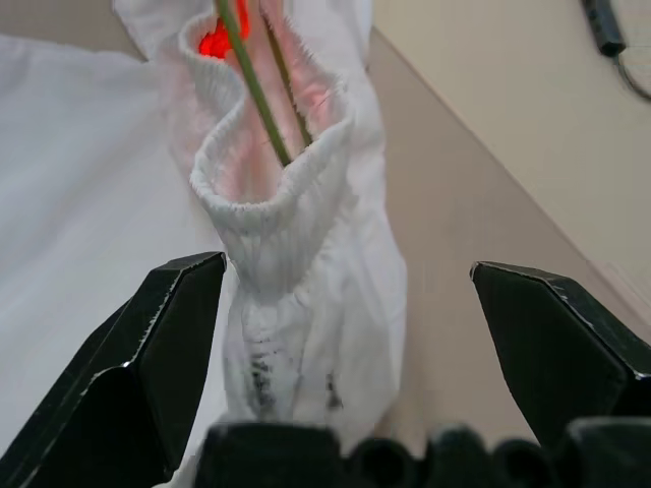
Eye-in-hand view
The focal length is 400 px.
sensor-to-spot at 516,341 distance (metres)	0.08
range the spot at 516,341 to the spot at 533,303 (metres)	0.01
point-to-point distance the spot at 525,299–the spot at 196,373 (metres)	0.07
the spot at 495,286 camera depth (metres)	0.09
